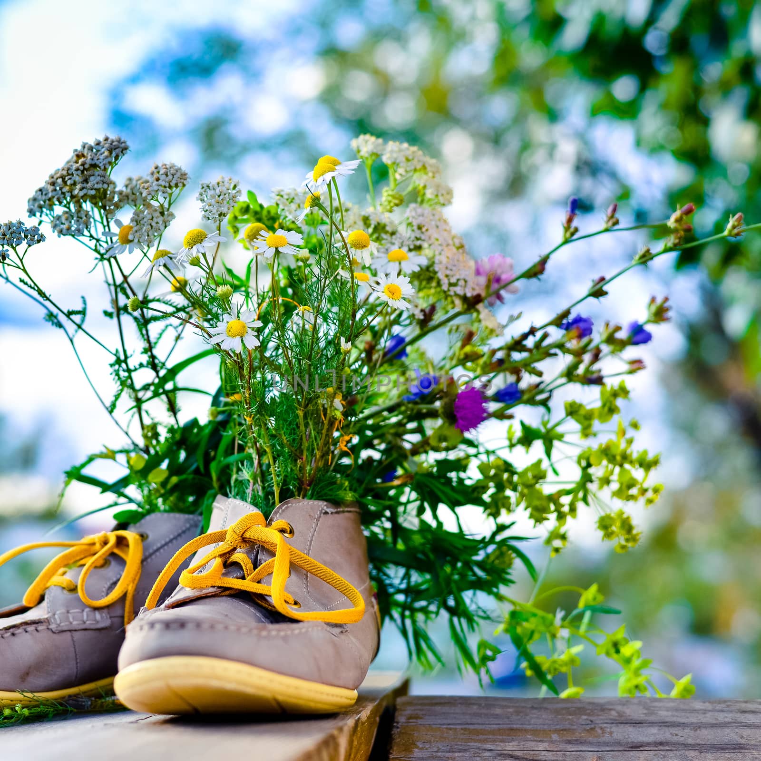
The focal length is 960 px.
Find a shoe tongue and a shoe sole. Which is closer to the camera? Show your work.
Shoe tongue: at (218, 523), depth ≈ 38.4 cm
Shoe sole: at (221, 689), depth ≈ 29.8 cm
Comparison: 29.8 < 38.4
Closer to the camera: shoe sole
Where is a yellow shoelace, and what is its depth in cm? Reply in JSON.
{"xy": [253, 575], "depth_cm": 34.6}
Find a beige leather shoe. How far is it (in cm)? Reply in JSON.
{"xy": [258, 618], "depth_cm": 33.4}
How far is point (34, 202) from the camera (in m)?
0.393
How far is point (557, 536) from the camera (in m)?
0.477
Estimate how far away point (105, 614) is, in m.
0.399
